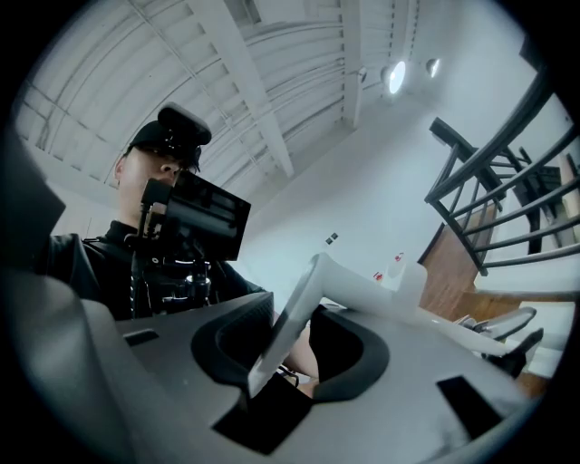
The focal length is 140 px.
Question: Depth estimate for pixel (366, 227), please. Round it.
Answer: 80 inches

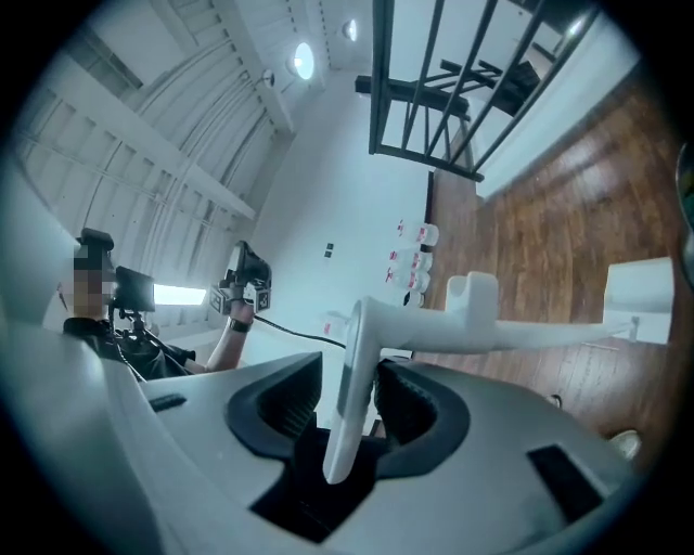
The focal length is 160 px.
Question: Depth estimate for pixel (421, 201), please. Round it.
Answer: 89 inches

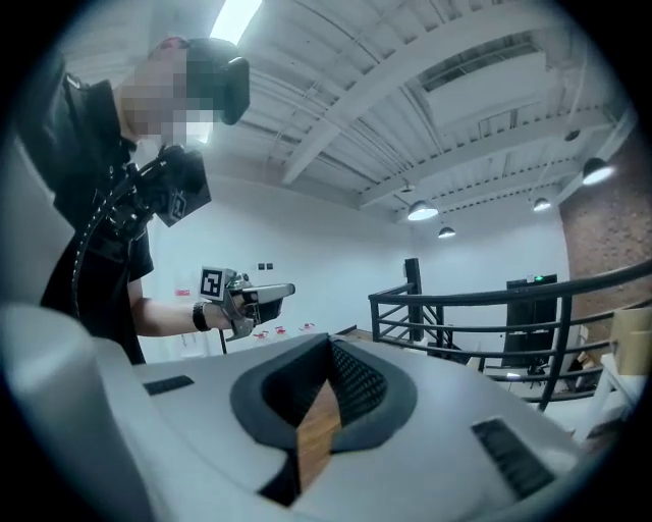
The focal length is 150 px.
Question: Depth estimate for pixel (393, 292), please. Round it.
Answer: 60 inches

